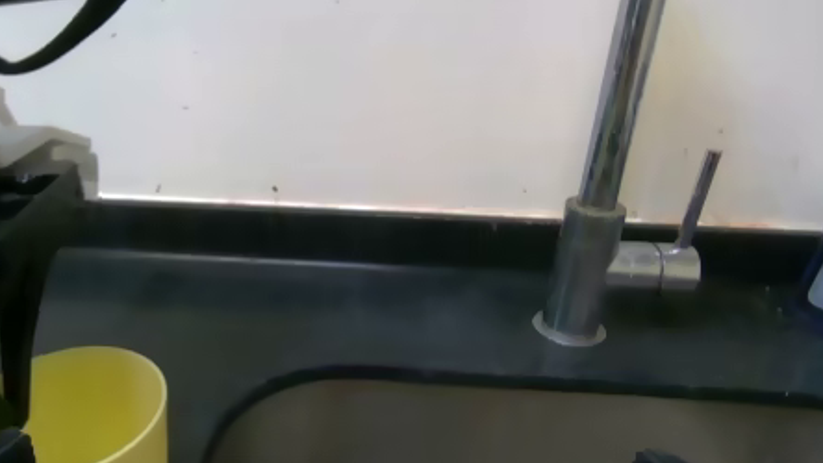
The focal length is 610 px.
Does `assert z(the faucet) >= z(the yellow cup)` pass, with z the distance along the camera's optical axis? yes
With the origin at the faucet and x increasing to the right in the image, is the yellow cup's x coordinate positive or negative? negative
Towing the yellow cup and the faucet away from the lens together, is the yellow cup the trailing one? yes
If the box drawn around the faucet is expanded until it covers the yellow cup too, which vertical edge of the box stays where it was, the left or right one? right
